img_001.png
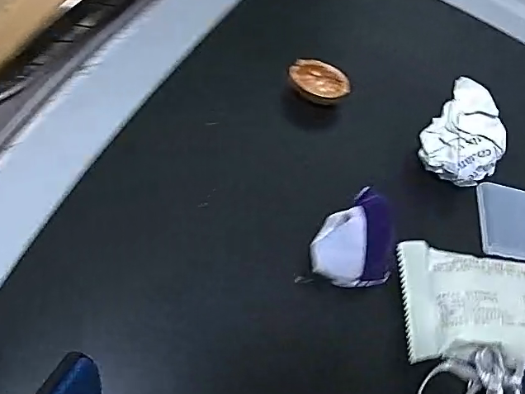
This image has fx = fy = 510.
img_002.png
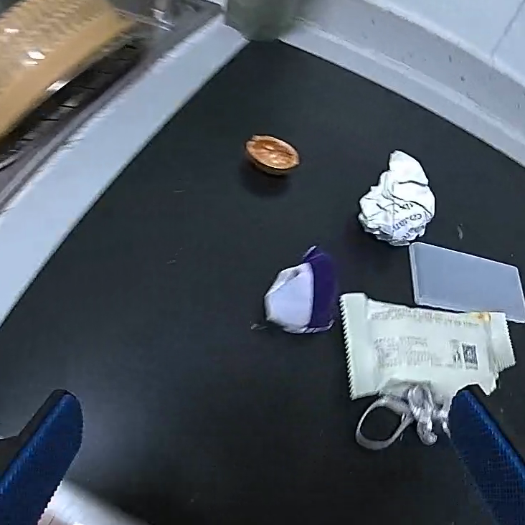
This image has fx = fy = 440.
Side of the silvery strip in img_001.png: right.
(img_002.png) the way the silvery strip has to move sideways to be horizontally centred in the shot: left.
